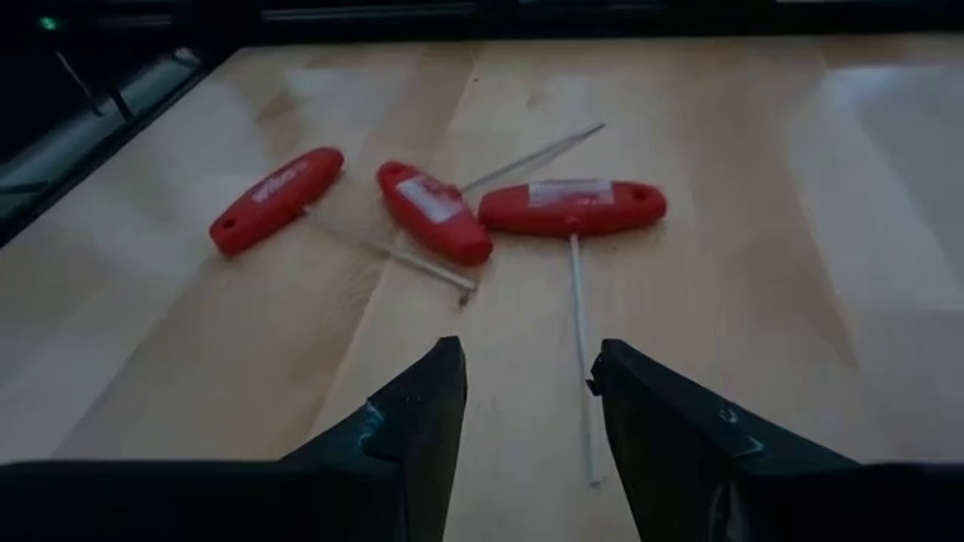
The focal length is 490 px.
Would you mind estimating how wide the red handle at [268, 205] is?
0.9 inches
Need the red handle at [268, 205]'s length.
3.0 inches
